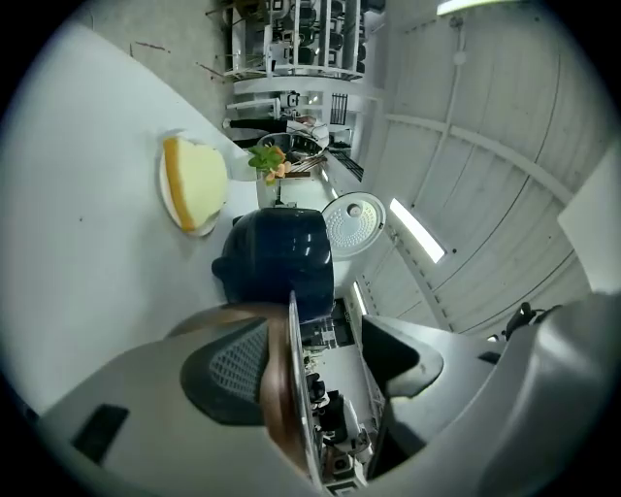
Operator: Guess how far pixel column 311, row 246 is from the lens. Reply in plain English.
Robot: The camera is separated from pixel column 311, row 246 by 0.24 m.
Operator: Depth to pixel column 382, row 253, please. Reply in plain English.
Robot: Pixel column 382, row 253 lies at roughly 3.21 m from the camera.
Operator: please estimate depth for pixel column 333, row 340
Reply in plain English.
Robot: Relative to the camera, pixel column 333, row 340 sits at a depth of 4.61 m.
